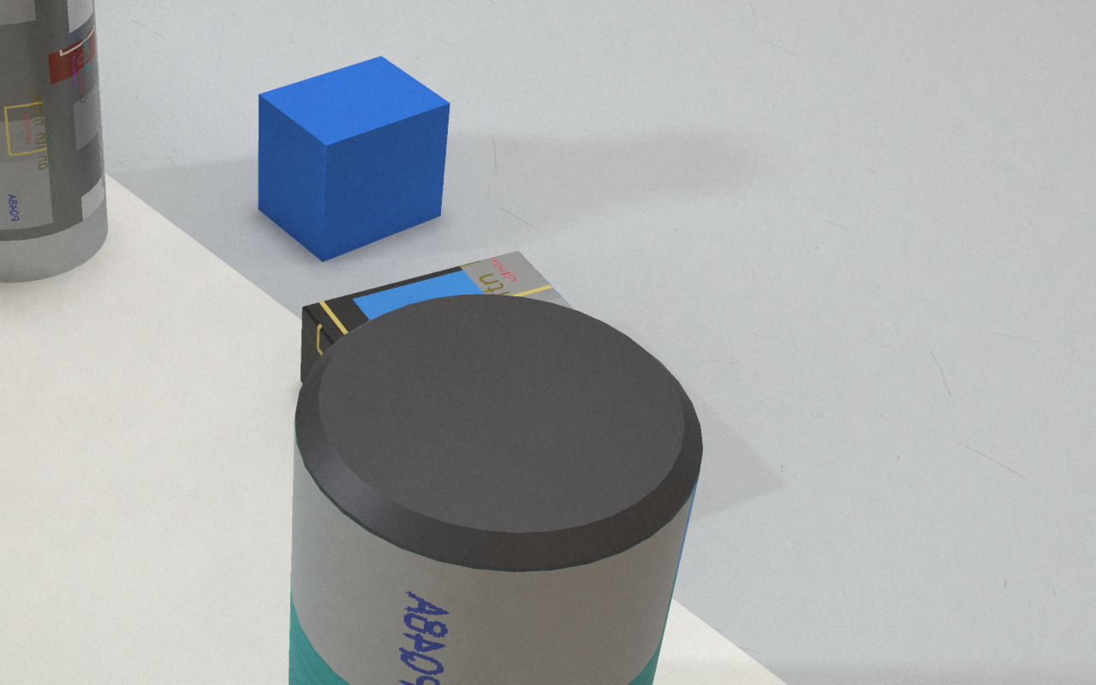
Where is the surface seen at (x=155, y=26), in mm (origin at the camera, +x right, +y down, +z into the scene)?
(-147, -118, 626)

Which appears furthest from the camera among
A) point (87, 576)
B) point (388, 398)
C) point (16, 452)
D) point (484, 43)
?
point (484, 43)

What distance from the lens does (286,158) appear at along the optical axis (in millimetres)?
514

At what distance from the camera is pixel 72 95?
468 mm

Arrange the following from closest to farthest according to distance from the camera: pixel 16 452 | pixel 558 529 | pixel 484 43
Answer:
pixel 558 529 < pixel 16 452 < pixel 484 43

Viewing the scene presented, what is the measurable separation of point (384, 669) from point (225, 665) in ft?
0.340

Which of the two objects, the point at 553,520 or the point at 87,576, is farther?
the point at 87,576

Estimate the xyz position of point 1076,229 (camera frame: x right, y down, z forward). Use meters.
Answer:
(0.184, -0.039, 0.584)

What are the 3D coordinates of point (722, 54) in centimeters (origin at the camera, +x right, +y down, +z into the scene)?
(6.8, -11.3, 65.8)

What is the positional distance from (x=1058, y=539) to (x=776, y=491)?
78 millimetres

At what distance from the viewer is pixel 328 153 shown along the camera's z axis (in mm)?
496

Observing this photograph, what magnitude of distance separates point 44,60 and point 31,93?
10 millimetres

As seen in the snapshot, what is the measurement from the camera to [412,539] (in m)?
0.276

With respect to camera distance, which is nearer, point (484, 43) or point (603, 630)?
point (603, 630)

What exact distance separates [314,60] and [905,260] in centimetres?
22.8

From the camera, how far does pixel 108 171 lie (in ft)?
1.792

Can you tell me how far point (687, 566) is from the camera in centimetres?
43.2

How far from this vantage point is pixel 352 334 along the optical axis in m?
0.313

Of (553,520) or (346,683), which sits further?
(346,683)

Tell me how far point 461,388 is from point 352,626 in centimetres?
4.6

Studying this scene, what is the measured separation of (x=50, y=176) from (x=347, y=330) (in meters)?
0.102

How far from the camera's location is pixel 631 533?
0.283m

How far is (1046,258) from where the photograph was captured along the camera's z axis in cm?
56.7
